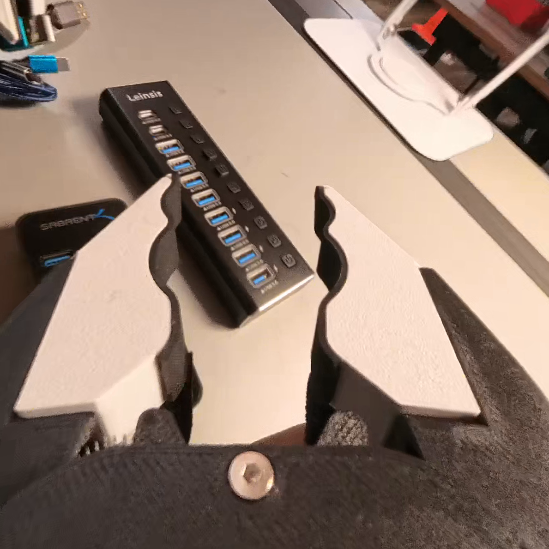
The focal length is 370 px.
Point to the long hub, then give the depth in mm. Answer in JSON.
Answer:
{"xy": [207, 199], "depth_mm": 206}

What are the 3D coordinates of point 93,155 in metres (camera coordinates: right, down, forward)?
(-0.112, -0.075, 0.213)

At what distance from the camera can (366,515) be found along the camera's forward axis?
0.176 ft

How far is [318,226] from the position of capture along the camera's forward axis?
5.08 inches

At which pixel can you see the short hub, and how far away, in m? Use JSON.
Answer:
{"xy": [68, 228], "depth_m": 0.164}

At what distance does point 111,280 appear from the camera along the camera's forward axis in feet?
0.285

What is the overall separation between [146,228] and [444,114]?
1.395 ft

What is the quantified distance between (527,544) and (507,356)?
0.112 feet

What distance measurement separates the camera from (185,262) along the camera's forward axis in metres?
0.209

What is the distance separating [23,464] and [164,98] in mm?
223

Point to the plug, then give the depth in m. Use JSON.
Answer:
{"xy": [32, 30], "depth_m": 0.160}

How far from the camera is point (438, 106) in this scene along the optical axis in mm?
412

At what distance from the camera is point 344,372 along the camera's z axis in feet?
0.243

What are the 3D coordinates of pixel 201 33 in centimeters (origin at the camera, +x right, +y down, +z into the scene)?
(-6.9, -22.9, 31.4)

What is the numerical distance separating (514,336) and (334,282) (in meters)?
0.249

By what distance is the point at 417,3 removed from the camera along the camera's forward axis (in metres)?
3.405

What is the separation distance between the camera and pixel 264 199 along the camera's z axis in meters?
0.254
